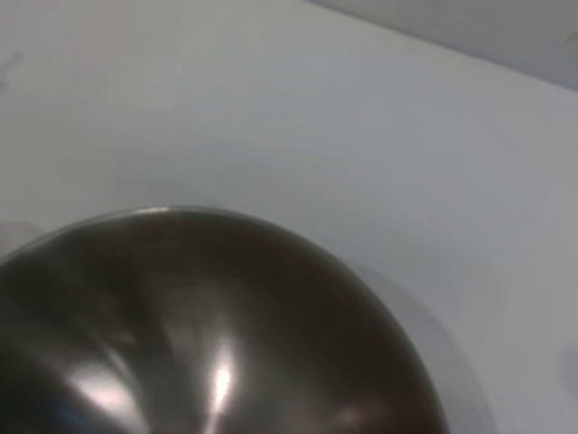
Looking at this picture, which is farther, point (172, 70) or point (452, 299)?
point (172, 70)

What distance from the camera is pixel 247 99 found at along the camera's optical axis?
0.37 meters

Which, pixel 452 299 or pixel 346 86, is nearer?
pixel 452 299

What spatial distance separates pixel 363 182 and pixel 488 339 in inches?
4.51

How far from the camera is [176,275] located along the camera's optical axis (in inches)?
10.93

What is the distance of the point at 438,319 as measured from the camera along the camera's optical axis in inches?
11.56

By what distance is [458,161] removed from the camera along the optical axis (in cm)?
34.3

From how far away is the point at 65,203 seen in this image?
0.33 meters

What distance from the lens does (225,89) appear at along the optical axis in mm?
374

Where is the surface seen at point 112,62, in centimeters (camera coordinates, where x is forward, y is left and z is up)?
(38.8, 12.8, 10.9)

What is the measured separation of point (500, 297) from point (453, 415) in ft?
0.23

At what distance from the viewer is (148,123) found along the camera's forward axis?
14.21 inches

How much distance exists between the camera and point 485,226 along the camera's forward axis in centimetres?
32.1

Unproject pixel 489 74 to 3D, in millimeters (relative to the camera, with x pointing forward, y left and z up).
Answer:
(377, -133, 98)

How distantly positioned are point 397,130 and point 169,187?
150 millimetres

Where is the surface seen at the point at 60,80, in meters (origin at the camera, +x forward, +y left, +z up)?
(0.381, 0.162, 0.095)

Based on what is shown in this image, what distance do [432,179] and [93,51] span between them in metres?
0.25

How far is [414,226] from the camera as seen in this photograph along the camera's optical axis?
1.055ft

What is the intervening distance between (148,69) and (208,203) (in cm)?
12.1

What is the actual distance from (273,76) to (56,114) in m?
0.15
